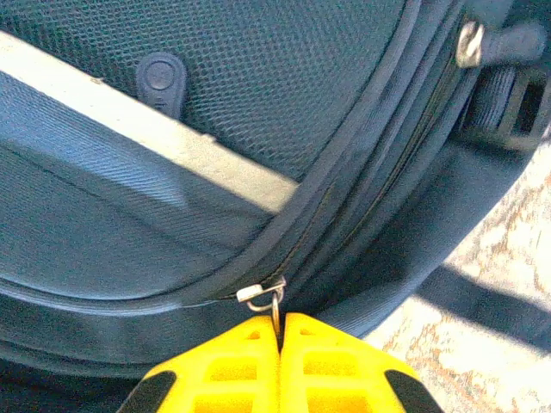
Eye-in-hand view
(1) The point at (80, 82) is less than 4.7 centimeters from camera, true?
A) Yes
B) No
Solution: B
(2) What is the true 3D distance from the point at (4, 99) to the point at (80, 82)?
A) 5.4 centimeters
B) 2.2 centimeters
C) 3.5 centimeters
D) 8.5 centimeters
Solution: B
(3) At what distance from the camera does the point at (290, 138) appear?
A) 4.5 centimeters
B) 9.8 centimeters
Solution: B
